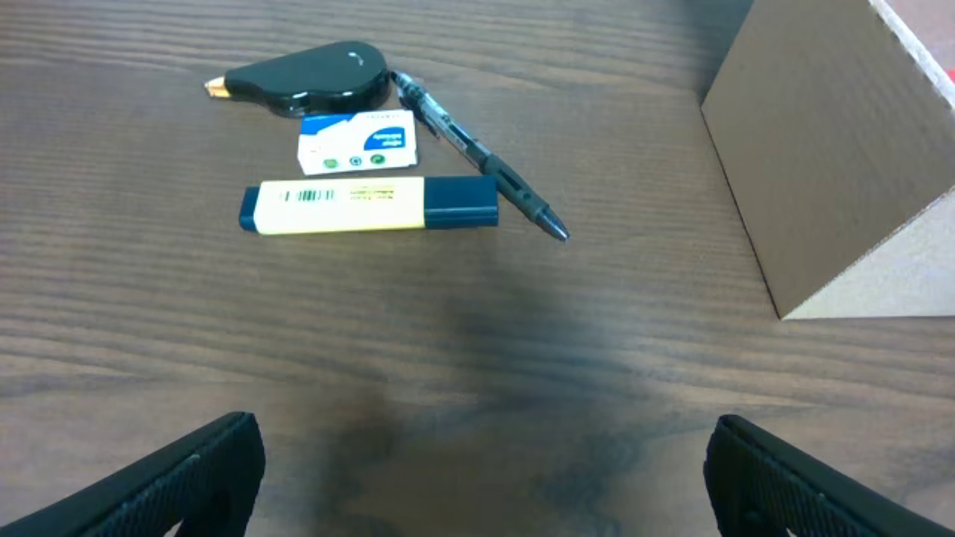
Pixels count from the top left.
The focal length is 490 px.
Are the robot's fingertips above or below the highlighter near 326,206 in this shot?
In the shot, the robot's fingertips are below the highlighter near 326,206.
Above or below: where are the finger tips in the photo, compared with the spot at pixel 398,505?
In the photo, the finger tips are above the spot at pixel 398,505.
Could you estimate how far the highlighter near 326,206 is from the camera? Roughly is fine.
Looks like 215 millimetres.
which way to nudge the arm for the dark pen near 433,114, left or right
Pretty sure it's left.
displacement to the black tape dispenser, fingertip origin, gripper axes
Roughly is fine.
About 81 millimetres to the left, 50 millimetres up and 201 millimetres forward.
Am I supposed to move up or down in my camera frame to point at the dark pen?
Move the hand up.
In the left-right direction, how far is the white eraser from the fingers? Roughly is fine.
63 millimetres to the left.
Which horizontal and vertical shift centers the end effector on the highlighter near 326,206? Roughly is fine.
Just 68 millimetres to the left and 3 millimetres up.
